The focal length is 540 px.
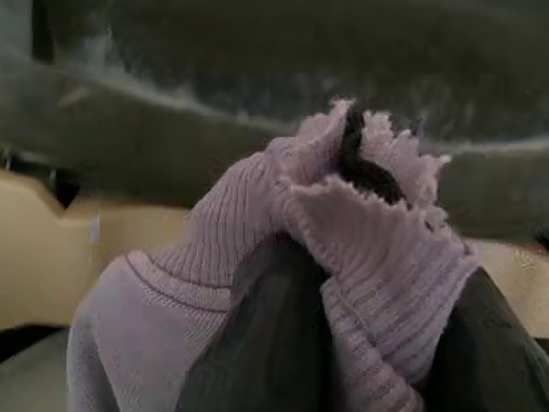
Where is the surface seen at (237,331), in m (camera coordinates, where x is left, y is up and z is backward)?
(0.004, -0.015, -0.063)

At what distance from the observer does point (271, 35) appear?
28.1 cm

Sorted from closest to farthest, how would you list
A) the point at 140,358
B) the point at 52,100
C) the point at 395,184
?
the point at 395,184 < the point at 140,358 < the point at 52,100

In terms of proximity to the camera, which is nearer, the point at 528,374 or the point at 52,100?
the point at 528,374

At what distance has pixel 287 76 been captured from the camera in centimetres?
29.0

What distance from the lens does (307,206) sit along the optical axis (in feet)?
0.24

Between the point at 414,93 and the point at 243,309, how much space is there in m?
0.26

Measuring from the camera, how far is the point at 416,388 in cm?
6.4

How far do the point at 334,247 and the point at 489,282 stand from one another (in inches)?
0.81

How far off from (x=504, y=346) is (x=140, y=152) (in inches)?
9.90

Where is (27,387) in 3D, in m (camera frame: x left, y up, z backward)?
(0.134, -0.099, -0.301)

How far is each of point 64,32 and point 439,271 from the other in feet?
0.83

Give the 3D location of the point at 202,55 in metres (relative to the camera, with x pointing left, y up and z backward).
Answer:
(0.037, 0.078, -0.282)

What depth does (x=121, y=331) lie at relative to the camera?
10.5 cm

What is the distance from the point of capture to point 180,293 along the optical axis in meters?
0.10

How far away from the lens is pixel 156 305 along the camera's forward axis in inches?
4.00

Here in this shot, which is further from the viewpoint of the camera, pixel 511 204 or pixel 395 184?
pixel 511 204

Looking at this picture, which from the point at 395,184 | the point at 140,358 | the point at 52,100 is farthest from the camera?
the point at 52,100

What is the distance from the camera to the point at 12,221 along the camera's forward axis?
0.910 feet

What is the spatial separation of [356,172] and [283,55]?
0.21 meters

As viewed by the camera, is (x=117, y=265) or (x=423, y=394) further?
(x=117, y=265)

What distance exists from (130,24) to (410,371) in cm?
25.0

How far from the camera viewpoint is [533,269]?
1.062 feet
